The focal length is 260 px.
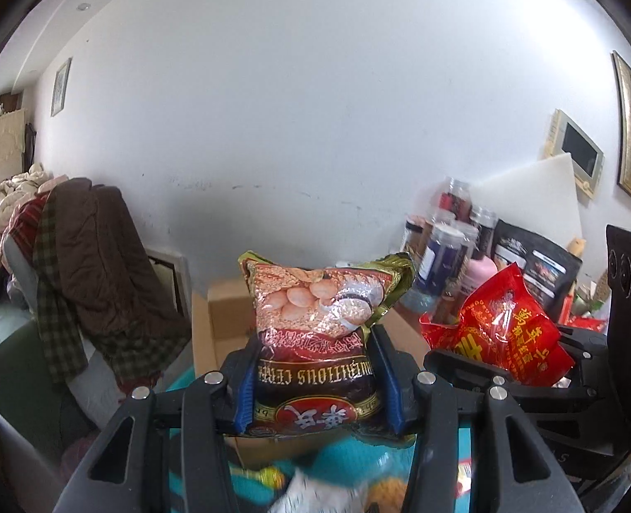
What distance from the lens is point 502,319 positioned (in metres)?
0.12

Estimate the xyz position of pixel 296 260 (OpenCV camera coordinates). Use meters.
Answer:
(-0.052, 0.011, 0.706)

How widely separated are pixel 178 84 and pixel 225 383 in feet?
2.87

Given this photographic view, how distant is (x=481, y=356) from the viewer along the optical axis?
0.11 metres

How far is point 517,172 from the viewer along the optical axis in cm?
43.9

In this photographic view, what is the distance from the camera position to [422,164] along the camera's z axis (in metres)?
0.52

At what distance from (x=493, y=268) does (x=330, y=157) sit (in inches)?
17.65

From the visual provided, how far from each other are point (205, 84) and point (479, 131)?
2.423 feet

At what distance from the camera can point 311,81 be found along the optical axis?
506 millimetres

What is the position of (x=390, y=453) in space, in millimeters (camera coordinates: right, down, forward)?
(98, 256, 248)

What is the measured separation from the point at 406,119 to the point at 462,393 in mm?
572

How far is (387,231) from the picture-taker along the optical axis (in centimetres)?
60.4

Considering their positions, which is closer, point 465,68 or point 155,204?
point 465,68

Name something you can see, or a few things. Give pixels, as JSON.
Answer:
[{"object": "intercom panel", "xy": [577, 148]}]

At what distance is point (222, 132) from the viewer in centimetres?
61.4

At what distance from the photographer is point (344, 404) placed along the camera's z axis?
77 millimetres

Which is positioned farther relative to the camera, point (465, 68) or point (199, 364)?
point (465, 68)

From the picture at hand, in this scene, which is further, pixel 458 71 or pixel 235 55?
pixel 235 55
